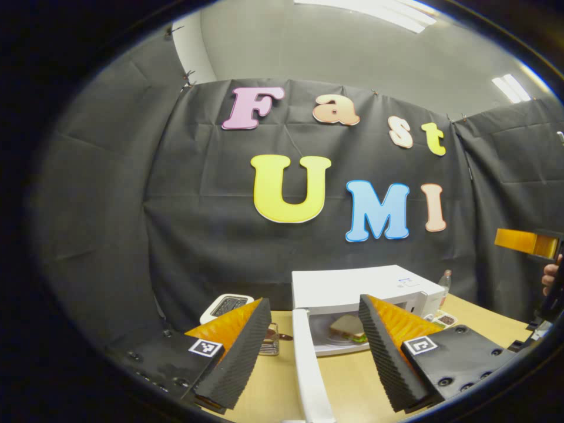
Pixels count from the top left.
Figure out whether the white microwave at (368, 288) or the bottle at (445, 282) is nearer the camera. The white microwave sits closer.
For this image, determine the depth of the toaster at (227, 306). Roughly 49.8 cm from the viewpoint.
What is the distance between the camera and the small tray at (442, 320)? The depth is 41.0 cm.
Which lies at a shorter distance from the camera: the spot at (252, 252) or the sandwich at (347, 328)? The sandwich at (347, 328) is in front.
In this picture, how far from the camera is the spot at (231, 124)? Roughly 82.6 cm.
